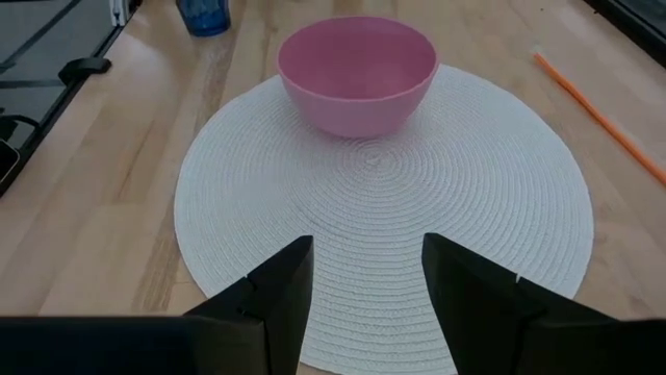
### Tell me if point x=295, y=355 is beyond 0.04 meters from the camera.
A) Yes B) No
A

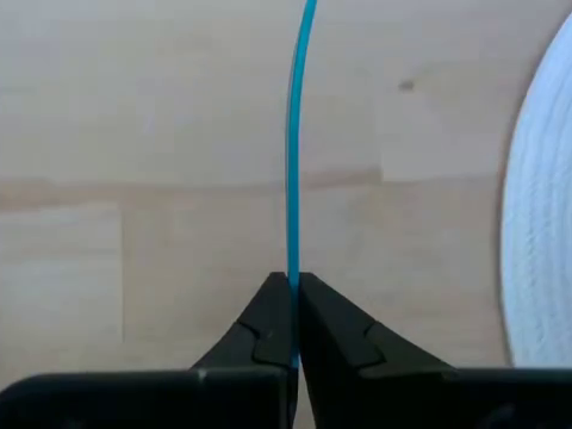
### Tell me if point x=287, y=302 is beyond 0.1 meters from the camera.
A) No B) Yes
A

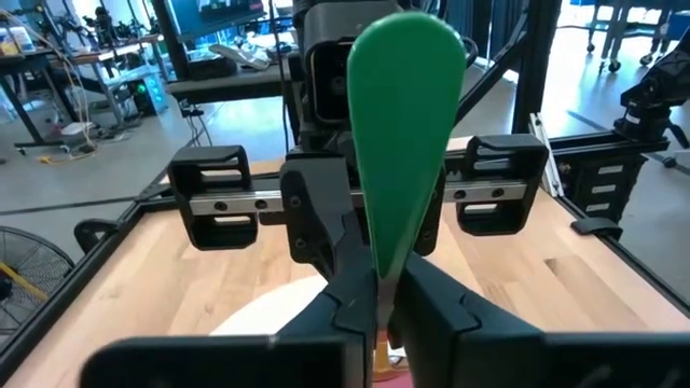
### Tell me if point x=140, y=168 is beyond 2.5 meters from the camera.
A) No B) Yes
B

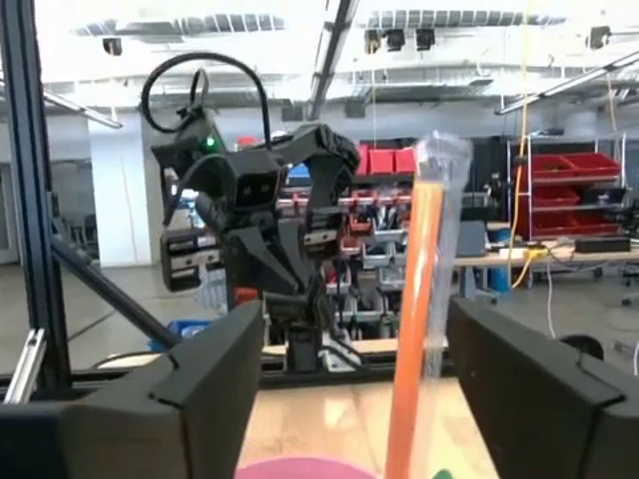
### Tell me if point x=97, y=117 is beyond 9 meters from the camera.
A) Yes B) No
B

